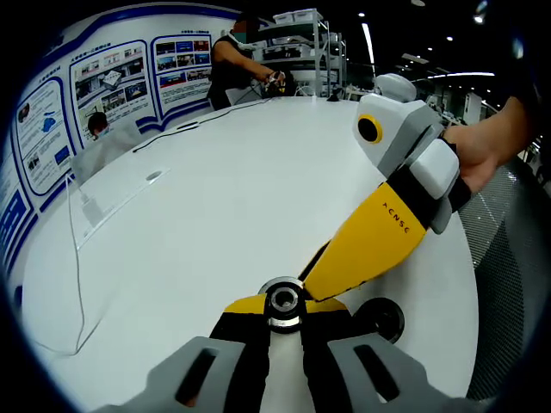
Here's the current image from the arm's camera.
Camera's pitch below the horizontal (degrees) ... 39
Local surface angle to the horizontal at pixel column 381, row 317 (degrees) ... 3
